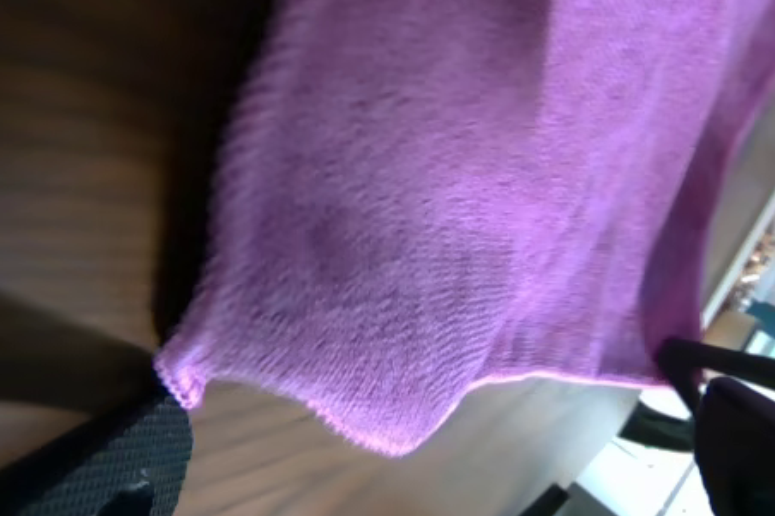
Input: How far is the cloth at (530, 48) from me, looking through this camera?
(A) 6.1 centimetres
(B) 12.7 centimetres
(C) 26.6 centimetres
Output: B
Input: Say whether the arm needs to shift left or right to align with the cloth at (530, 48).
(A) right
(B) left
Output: A
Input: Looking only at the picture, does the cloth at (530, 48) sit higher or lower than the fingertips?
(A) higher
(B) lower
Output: A
